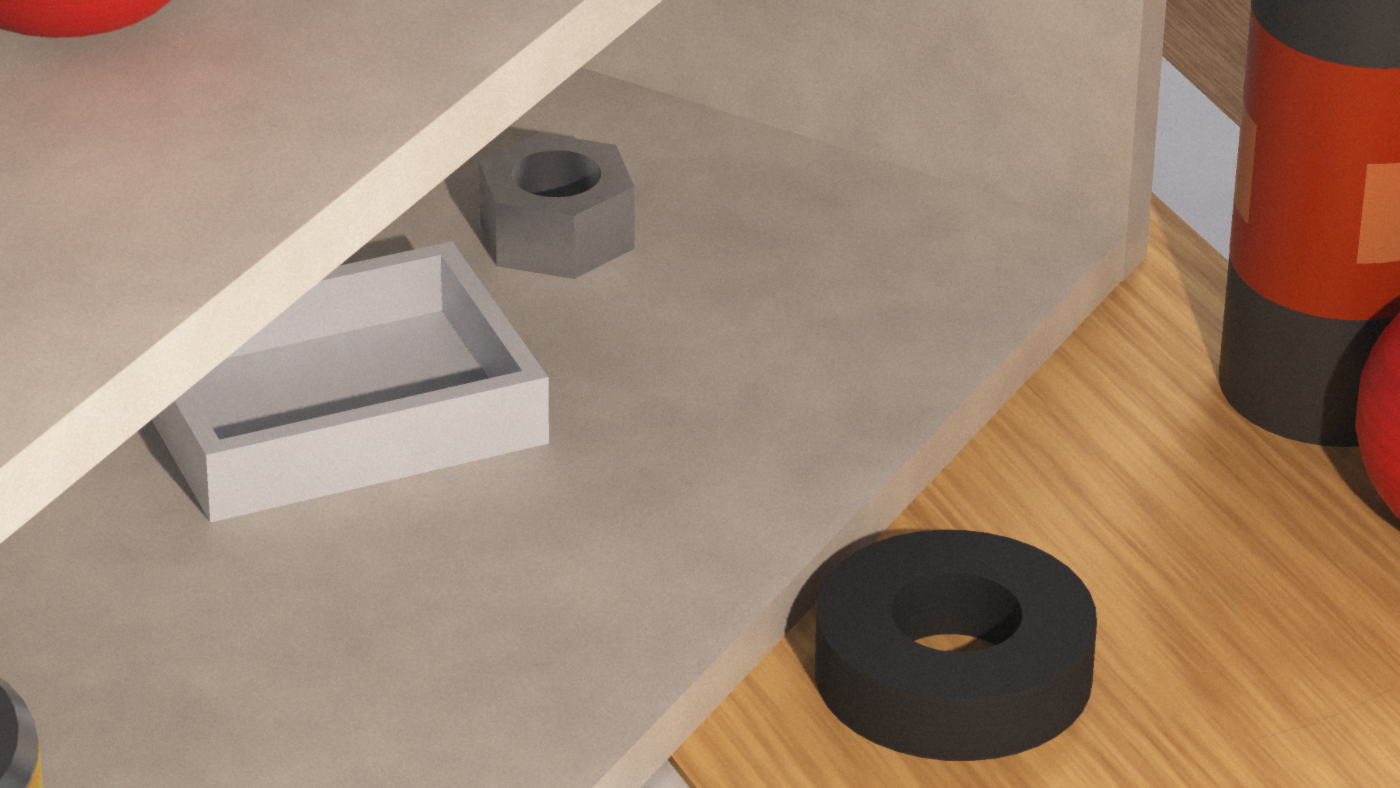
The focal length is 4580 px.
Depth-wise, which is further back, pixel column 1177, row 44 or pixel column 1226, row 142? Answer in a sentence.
The more distant is pixel column 1177, row 44.

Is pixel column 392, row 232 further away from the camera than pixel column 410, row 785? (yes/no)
yes

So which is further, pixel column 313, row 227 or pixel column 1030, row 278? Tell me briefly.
Looks like pixel column 1030, row 278.

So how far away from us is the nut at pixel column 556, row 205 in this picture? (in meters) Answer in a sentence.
The depth is 1.23 metres.

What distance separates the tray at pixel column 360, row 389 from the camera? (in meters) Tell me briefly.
Maybe 1.19 metres.

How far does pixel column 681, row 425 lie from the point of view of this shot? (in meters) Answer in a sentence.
It's about 1.18 metres away.

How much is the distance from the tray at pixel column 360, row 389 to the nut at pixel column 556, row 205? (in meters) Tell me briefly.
roughly 0.08 metres

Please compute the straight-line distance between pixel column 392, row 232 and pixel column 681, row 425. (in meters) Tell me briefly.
Straight line: 0.12 metres.

